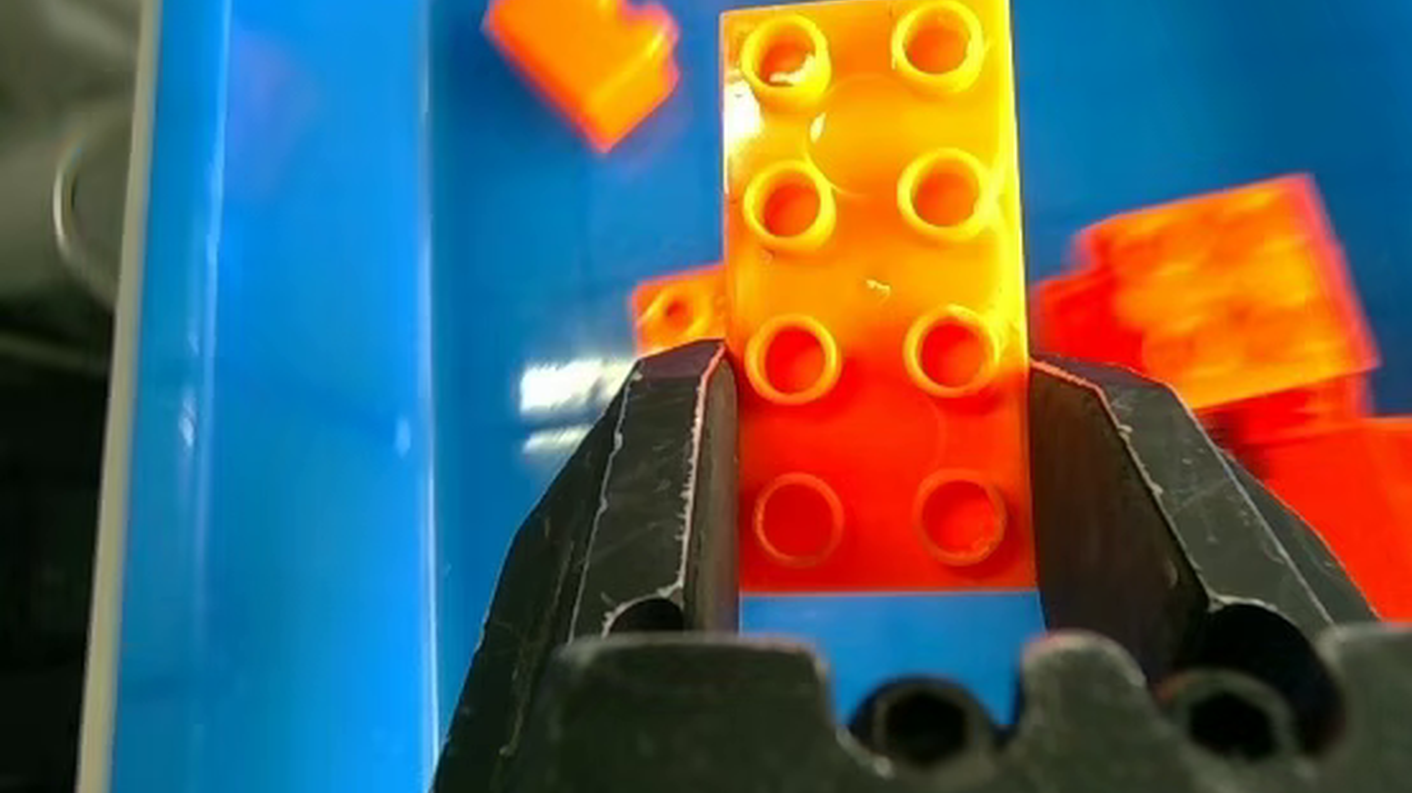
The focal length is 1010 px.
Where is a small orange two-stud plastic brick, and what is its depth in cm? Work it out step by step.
Pixel: (564, 24)
Endpoints: (539, 87), (626, 0)
Size in the image = √((626 - 539)² + (87 - 0)²) = 123 px
Actual size ≈ 2.4 cm
Distance = focal length · actual size / size in the image = 1010 · 2.4 / 123 = 19.7 cm
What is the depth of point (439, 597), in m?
0.174
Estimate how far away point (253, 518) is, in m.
0.128
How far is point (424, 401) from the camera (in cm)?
18.6
